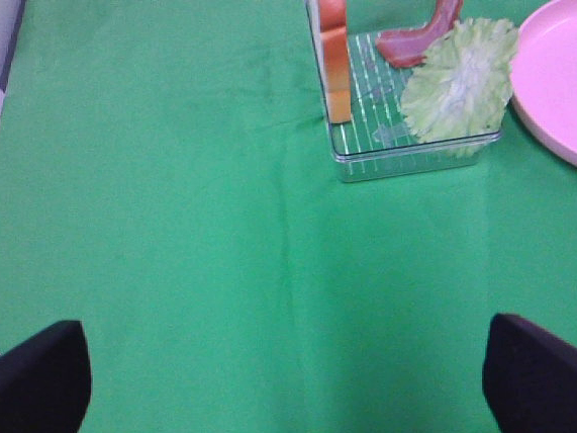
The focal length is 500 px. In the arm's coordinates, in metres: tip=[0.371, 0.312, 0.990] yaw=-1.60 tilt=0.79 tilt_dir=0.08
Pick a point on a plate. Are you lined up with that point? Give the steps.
Plate: pixel (561, 76)
Going straight down, the gripper lands at: (315, 415)
Offset right in the picture ≈ 0.225 m
Offset up in the picture ≈ 0.285 m
Picture right, in the arm's axes = (cos(yaw), sin(yaw)) = (cos(-1.60), sin(-1.60)) = (-0.029, -1.000)
Picture up, in the arm's axes = (-sin(yaw), cos(yaw)) = (1.000, -0.029)
Move = offset right · picture right + offset up · picture up = 0.225 · (-0.029, -1.000) + 0.285 · (1.000, -0.029) = (0.278, -0.233) m
Goal = tip + move = (0.371, 0.312) + (0.278, -0.233) = (0.649, 0.079) m
Length of the move = √(0.278² + (-0.233)²) = 0.363 m
Lined up (within 0.02 m)? 0.363 ≥ 0.02, so no
